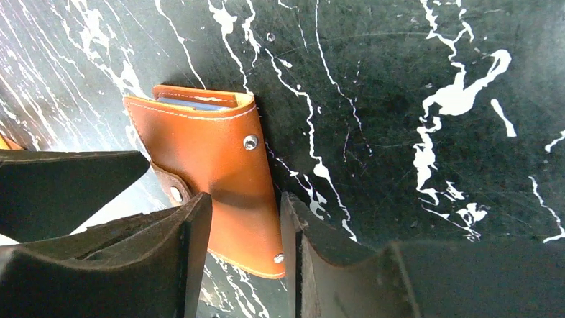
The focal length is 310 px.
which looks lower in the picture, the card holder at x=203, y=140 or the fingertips The fingertips.
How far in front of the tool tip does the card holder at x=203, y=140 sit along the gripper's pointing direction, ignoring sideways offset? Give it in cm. About 0.9 centimetres.
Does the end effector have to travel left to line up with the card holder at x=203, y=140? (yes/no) Yes
